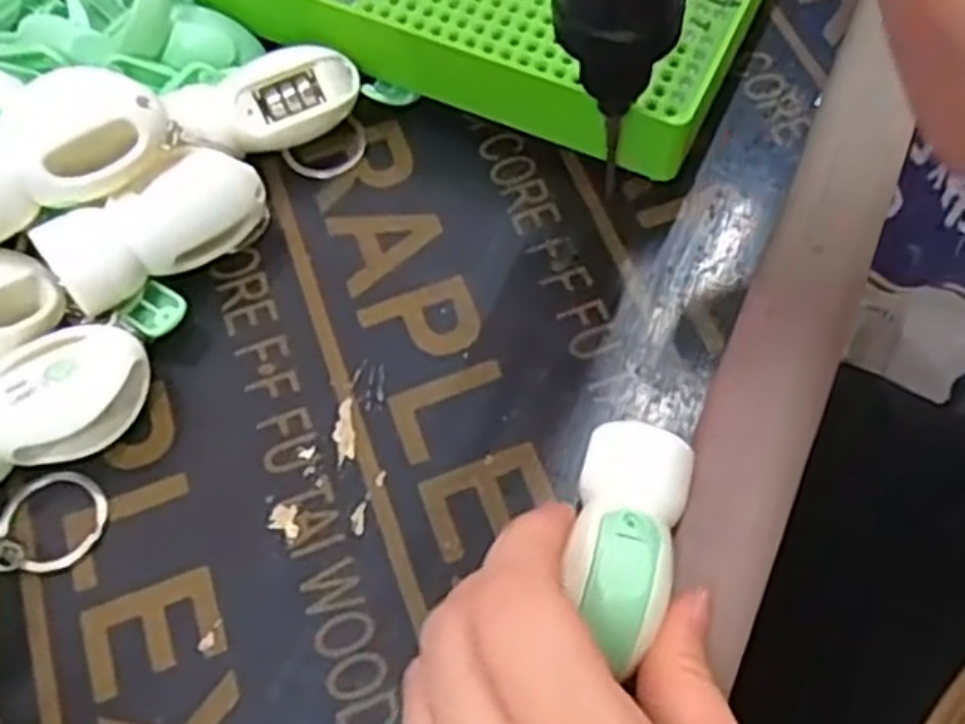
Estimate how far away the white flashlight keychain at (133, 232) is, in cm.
28.4
